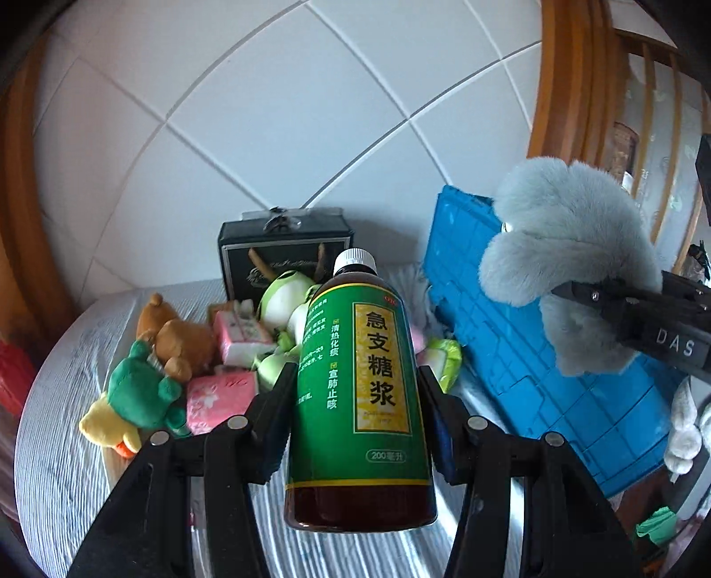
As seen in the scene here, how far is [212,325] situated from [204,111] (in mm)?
465

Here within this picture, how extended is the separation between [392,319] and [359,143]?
2.007ft

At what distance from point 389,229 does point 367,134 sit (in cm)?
27.6

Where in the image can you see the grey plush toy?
(573, 262)

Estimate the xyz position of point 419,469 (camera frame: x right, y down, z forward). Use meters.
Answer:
(0.021, 0.053, 0.072)

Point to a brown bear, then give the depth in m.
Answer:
(177, 337), 0.355 m

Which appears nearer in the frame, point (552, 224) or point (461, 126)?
point (552, 224)

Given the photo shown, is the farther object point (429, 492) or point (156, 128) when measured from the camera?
point (156, 128)

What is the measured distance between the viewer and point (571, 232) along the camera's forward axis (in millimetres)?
113

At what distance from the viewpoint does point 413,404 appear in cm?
8.8

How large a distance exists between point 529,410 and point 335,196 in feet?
2.017

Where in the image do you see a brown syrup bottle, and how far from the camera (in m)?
[360,400], 0.083 m

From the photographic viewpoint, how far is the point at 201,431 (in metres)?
0.307

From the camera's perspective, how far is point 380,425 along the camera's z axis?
77mm

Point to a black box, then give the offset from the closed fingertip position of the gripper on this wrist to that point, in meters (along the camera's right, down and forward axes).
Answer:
(284,248), offset (-0.134, -0.133, 0.381)

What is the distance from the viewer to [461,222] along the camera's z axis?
437 millimetres

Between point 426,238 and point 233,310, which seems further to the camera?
point 426,238

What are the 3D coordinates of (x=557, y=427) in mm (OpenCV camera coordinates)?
(267, 167, 255)

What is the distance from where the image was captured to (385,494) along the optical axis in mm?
63

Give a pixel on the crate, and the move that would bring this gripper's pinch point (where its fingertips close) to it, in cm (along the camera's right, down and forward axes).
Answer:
(533, 355), offset (24.3, 4.1, 17.6)

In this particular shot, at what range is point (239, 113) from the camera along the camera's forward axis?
0.453 m

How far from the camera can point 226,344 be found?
0.388 meters
